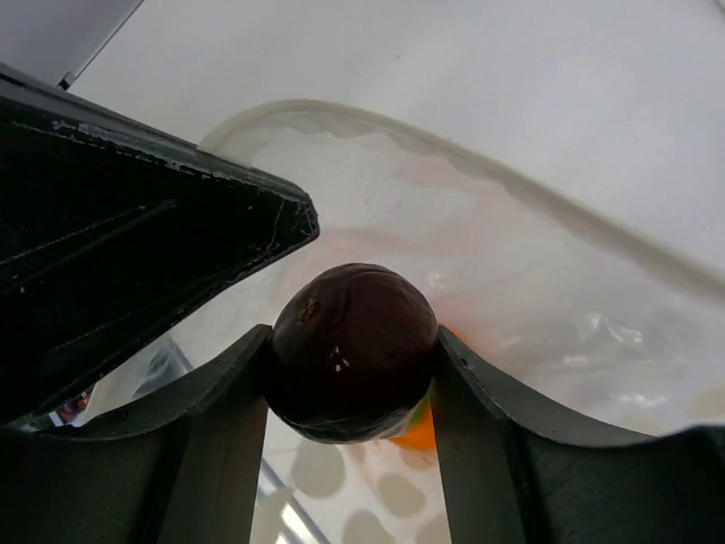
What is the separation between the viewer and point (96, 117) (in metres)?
0.080

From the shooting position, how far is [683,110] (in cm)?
29.8

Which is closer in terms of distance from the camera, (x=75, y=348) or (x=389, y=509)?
(x=75, y=348)

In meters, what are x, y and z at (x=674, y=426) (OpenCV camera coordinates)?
(0.191, 0.092, 0.268)

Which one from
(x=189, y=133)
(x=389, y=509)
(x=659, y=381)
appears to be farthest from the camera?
(x=189, y=133)

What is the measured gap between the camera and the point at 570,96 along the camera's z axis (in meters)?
0.320

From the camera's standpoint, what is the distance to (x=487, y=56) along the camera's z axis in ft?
1.124

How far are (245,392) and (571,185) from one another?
0.929ft

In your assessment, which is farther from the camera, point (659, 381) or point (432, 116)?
point (432, 116)

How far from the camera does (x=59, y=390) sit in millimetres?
86

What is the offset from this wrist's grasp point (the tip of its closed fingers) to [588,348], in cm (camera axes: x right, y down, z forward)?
(15.2, 2.7, 13.9)

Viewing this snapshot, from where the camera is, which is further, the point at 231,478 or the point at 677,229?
the point at 677,229

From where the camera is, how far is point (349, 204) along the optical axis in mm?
351

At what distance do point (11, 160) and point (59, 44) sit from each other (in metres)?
0.549

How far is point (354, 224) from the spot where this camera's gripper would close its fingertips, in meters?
0.207

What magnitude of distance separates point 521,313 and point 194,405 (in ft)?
0.861

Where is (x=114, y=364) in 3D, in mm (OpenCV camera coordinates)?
(-52, 19, 92)

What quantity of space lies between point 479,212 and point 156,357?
0.288 m

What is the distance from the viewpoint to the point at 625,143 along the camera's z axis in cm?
30.4

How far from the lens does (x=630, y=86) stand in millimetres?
310

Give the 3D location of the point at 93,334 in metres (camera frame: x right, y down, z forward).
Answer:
(-0.055, 0.012, 0.091)

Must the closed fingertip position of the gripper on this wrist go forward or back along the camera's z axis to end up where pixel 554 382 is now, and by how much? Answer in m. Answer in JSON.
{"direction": "forward", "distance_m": 0.141}

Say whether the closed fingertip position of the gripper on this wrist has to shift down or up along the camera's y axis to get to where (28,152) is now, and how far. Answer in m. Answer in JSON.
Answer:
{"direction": "up", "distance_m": 0.040}

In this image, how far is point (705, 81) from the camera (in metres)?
0.298

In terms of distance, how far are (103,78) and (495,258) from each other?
42.9 centimetres

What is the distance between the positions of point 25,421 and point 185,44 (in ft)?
1.448

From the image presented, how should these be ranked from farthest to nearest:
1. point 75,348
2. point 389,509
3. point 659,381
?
point 389,509
point 659,381
point 75,348
